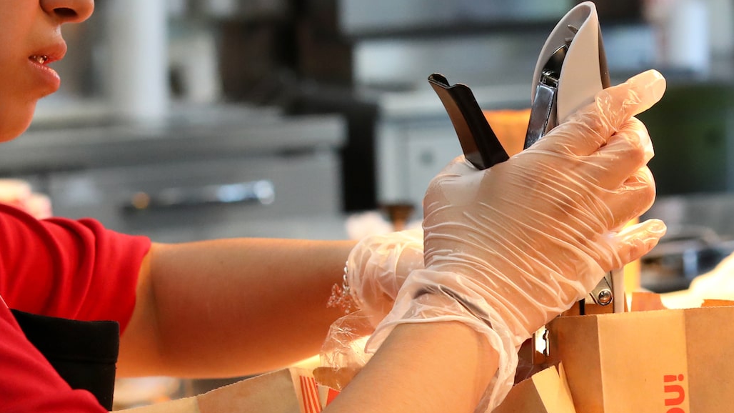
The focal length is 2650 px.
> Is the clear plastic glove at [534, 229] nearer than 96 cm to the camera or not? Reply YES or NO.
NO
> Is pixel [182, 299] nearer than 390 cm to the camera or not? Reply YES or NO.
YES
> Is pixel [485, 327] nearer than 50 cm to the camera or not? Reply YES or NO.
NO
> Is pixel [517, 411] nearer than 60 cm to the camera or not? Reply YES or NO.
NO
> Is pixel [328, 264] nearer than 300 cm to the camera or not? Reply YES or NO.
YES
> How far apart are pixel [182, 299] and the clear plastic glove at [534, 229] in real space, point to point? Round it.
0.39 m
